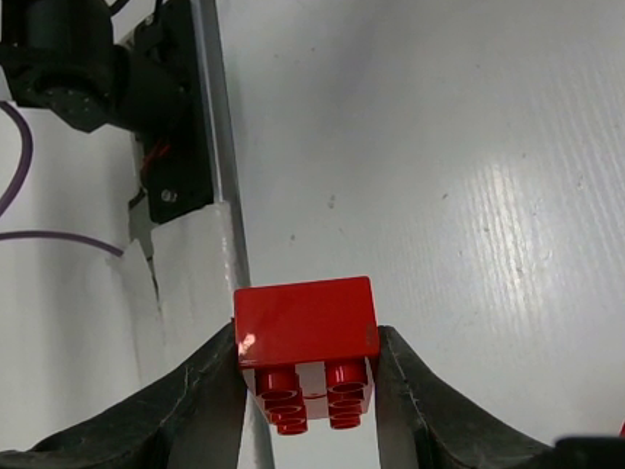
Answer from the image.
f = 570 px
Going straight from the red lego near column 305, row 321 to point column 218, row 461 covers 3.4 centimeters.
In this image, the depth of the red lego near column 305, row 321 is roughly 12.4 centimeters.
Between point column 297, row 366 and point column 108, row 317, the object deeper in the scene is point column 108, row 317.
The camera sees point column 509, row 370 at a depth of 30.3 centimeters.
